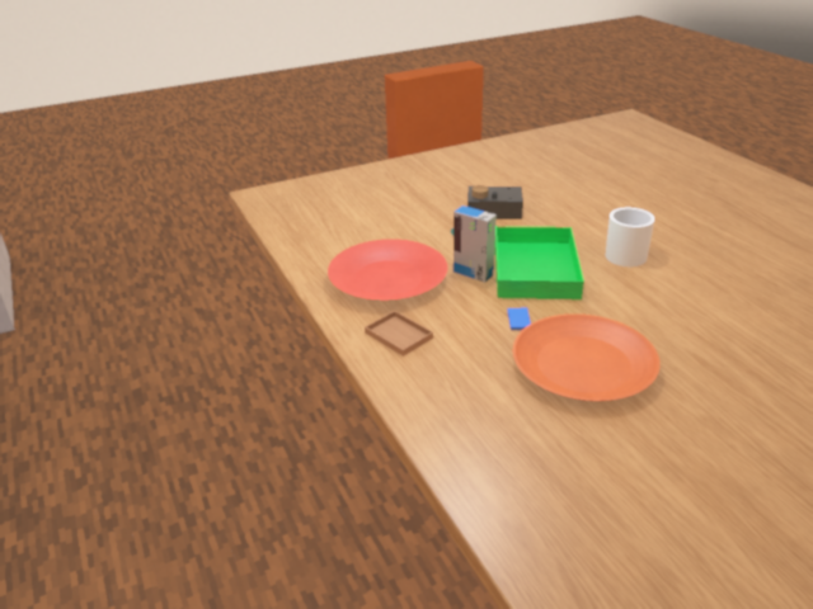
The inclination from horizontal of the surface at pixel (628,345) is 23 deg.
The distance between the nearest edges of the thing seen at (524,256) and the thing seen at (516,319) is 3.8 centimeters.
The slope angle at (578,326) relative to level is 25 deg.
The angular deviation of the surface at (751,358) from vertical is 90 deg.
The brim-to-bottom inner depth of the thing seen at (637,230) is 7.2 centimeters.
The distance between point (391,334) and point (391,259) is 23.2 centimeters.
